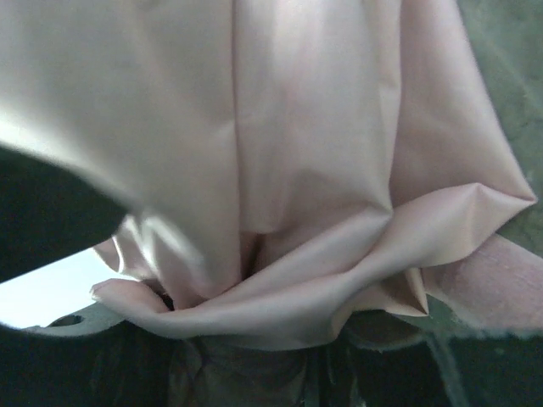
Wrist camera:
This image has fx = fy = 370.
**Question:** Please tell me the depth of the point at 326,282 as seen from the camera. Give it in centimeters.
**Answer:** 8 cm.

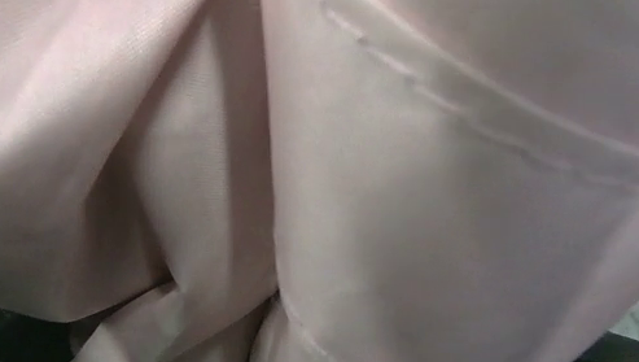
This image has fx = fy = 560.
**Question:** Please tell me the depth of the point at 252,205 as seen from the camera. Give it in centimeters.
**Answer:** 7 cm.

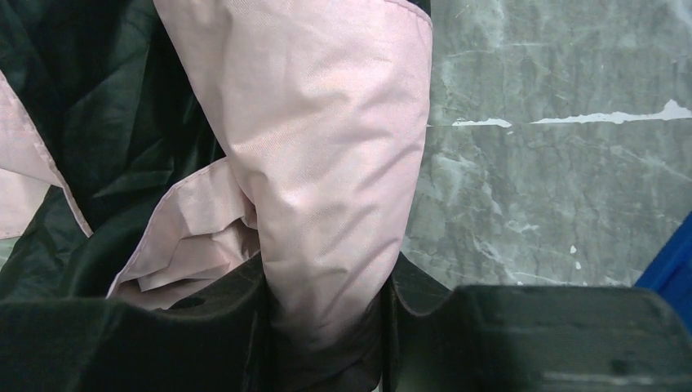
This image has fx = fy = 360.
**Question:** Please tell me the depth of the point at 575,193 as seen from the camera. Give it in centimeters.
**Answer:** 18 cm.

